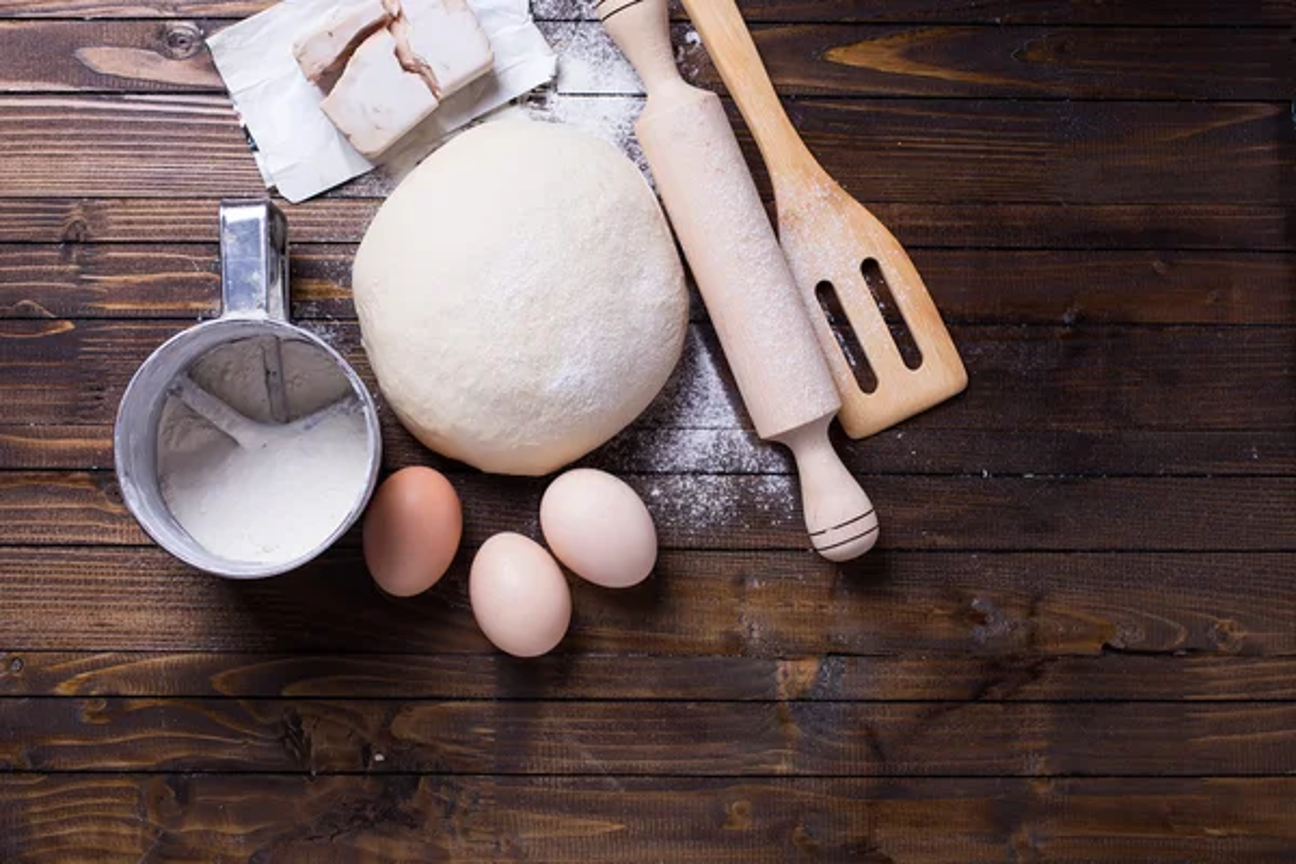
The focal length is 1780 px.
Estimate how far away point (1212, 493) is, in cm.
82.4
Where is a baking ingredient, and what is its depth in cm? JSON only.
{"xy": [521, 299], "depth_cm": 74.3}
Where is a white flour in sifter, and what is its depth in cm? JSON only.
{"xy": [268, 471], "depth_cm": 77.4}
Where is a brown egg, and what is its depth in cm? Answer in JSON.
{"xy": [413, 532], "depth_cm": 75.8}
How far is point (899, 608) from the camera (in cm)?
81.5
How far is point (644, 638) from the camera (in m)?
0.808
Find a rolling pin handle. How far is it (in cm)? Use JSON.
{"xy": [830, 495], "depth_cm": 78.1}
